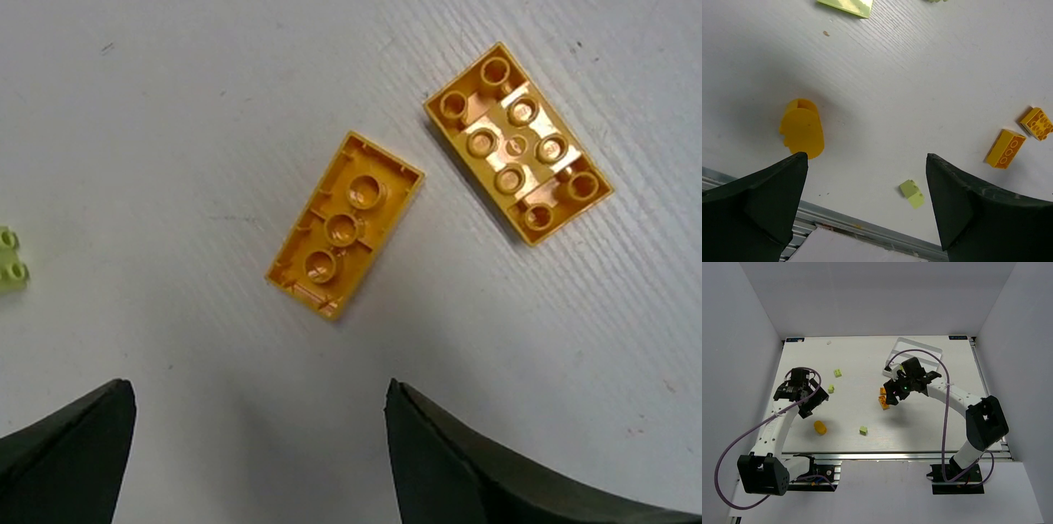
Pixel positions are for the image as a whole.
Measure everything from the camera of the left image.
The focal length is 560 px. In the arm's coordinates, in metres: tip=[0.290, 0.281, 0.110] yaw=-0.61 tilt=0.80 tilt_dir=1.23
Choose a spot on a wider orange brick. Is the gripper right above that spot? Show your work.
Wider orange brick: at (518, 142)
Where the gripper would land: (327, 344)
Offset right in the picture ≈ 0.069 m
Offset up in the picture ≈ 0.075 m
Picture right, in the arm's axes = (cos(yaw), sin(yaw)) = (cos(-0.61), sin(-0.61)) = (0.820, -0.573)
Picture up, in the arm's axes = (-sin(yaw), cos(yaw)) = (0.573, 0.820)
Move = offset right × picture right + offset up × picture up = 0.069 × (0.820, -0.573) + 0.075 × (0.573, 0.820) = (0.100, 0.022) m
Goal = tip + move = (0.290, 0.281) + (0.100, 0.022) = (0.390, 0.303) m
Length of the move = √(0.100² + 0.022²) = 0.102 m
Lined up (within 0.02 m)? 0.102 ≥ 0.02, so no
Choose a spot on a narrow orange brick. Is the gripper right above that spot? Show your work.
Narrow orange brick: at (343, 223)
Where the gripper would land: (327, 344)
Offset right in the picture ≈ 0.009 m
Offset up in the picture ≈ 0.049 m
Picture right, in the arm's axes = (cos(yaw), sin(yaw)) = (cos(-0.61), sin(-0.61)) = (0.820, -0.573)
Picture up, in the arm's axes = (-sin(yaw), cos(yaw)) = (0.573, 0.820)
Move = offset right × picture right + offset up × picture up = 0.009 × (0.820, -0.573) + 0.049 × (0.573, 0.820) = (0.035, 0.035) m
Goal = tip + move = (0.290, 0.281) + (0.035, 0.035) = (0.325, 0.316) m
Length of the move = √(0.035² + 0.035²) = 0.049 m
Lined up (within 0.02 m)? 0.049 ≥ 0.02, so no
